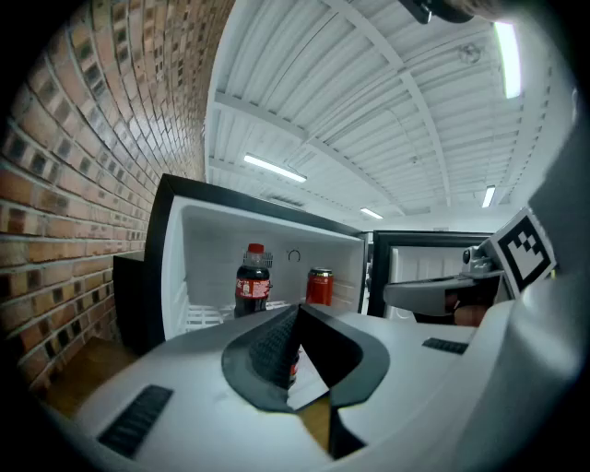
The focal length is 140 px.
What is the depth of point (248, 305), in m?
0.216
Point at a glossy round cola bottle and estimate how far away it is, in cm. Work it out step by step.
Location: (253, 279)
Opposite edges: (236, 279), (269, 281)
Size in the image = √((269 - 236)² + (281 - 279)²) = 33 px
Actual size ≈ 5.7 cm
Distance = focal length × actual size / size in the image = 140 × 5.7 / 33 = 24.2 cm
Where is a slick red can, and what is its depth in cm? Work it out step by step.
Location: (320, 287)
Opposite edges: (307, 285), (332, 288)
Size in the image = √((332 - 307)² + (288 - 285)²) = 25 px
Actual size ≈ 6.1 cm
Distance = focal length × actual size / size in the image = 140 × 6.1 / 25 = 34.2 cm
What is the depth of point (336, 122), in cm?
145.5
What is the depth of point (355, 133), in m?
1.570
